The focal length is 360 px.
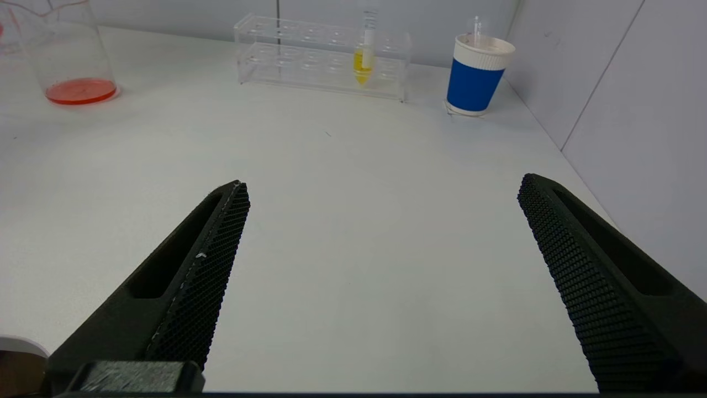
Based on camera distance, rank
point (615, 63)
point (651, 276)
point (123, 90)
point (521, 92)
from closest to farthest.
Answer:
point (651, 276) → point (615, 63) → point (123, 90) → point (521, 92)

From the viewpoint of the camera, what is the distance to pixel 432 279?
10.68 inches

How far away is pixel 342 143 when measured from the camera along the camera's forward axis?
409 mm

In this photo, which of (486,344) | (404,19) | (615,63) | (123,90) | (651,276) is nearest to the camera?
(651,276)

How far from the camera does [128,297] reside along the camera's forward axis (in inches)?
3.08

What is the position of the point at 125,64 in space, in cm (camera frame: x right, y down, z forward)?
(-33.3, -20.0, 51.5)

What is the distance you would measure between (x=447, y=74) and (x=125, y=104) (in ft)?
1.60

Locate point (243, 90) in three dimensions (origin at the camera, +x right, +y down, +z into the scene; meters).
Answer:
(-0.154, -0.153, 0.488)

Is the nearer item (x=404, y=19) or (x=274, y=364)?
(x=274, y=364)

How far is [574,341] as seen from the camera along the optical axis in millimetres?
242

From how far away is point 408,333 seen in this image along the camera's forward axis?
0.769 feet

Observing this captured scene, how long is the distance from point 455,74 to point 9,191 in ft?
1.60

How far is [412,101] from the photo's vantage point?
0.52 meters

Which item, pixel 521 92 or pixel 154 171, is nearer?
pixel 154 171

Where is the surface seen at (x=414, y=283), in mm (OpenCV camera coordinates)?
(43, 59, 267)

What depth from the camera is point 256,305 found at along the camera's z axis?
0.781 feet

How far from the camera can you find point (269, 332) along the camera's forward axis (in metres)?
0.23

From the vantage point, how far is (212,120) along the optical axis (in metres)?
0.42

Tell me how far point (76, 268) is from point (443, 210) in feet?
0.95

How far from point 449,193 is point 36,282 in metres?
0.33

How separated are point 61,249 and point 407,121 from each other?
37.8 centimetres

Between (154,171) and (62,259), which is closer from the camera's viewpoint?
(62,259)

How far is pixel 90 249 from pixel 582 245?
302 millimetres
